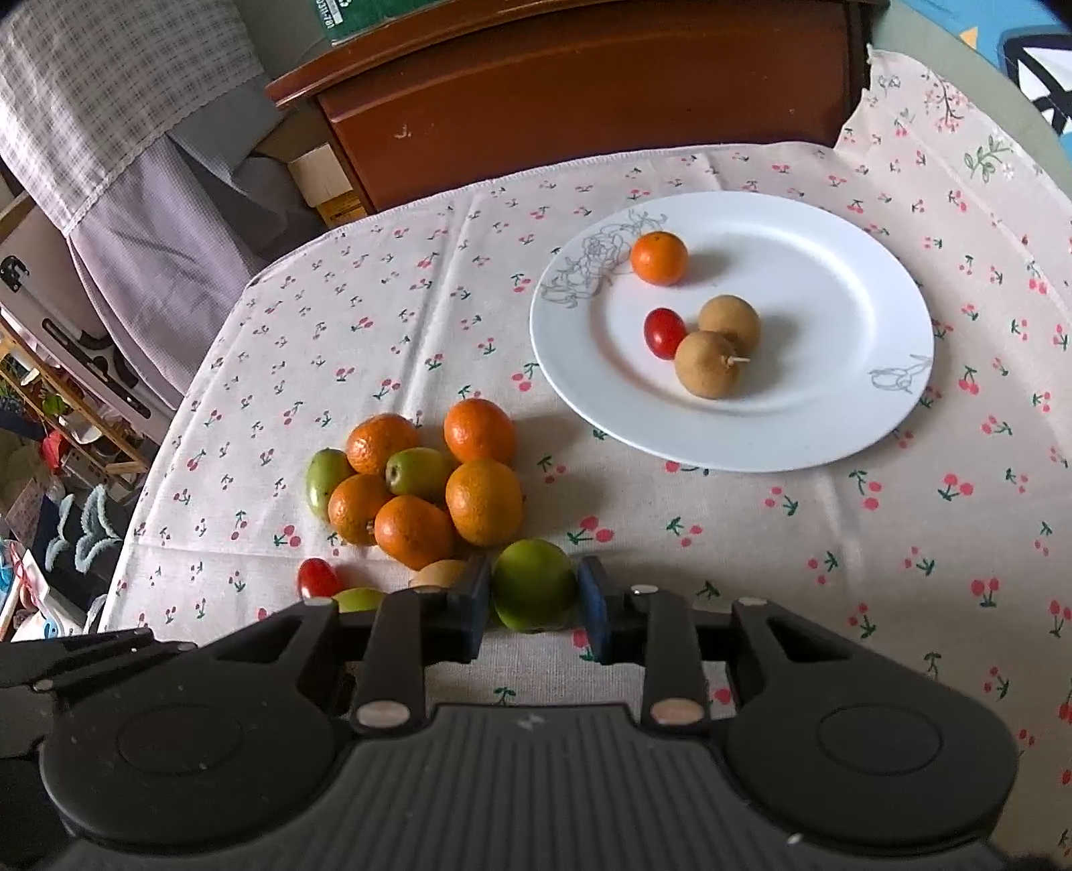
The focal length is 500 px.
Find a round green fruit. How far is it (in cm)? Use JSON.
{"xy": [534, 593], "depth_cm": 13.3}
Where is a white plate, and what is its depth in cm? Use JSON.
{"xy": [838, 429], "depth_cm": 16.8}
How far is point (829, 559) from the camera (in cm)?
15.2
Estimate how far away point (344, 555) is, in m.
0.21
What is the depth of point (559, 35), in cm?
26.8
